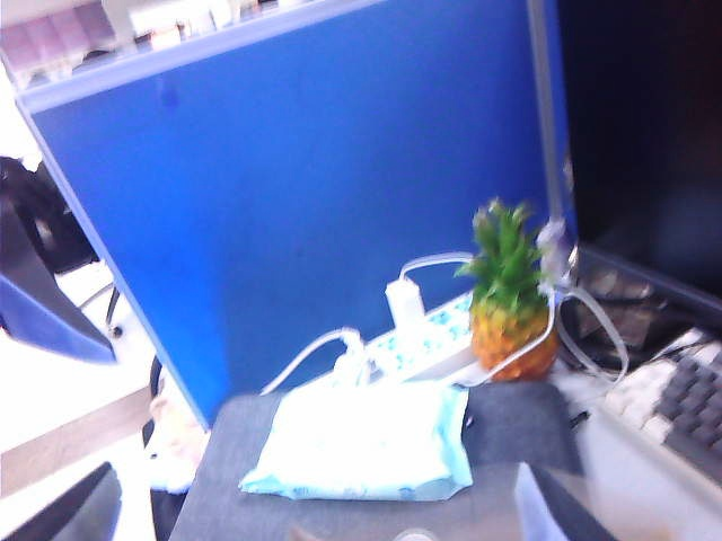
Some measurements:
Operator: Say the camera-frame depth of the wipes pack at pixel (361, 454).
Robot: 0.520 meters or so.
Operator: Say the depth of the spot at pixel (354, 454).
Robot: 0.522 meters or so.
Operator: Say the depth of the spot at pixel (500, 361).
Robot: 0.598 meters or so.
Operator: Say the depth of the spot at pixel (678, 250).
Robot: 0.412 meters or so.
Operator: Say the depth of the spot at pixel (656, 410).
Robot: 0.506 meters or so.
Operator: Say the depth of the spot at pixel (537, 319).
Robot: 0.571 meters or so.
